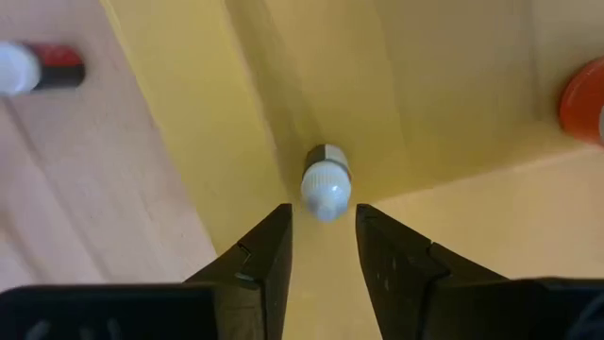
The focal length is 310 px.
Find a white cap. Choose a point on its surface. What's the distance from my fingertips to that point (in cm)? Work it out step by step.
Where the fingertips would meet: pixel (329, 220), depth ≈ 10.9 cm
White cap: pixel (20, 64), depth ≈ 10.5 cm
Ahead = object depth − fingertip depth = 10.5 − 10.9 = -0.4 cm
Right of the fingertips ≈ -10.7 cm
Down from the fingertips ≈ -5.4 cm
Distance = √(ahead² + right² + down²) = √((-0.4)² + (-10.7)² + (-5.4)²) = 12.0 cm
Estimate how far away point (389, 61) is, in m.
0.125
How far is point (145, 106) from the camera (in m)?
0.139
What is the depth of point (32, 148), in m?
0.150
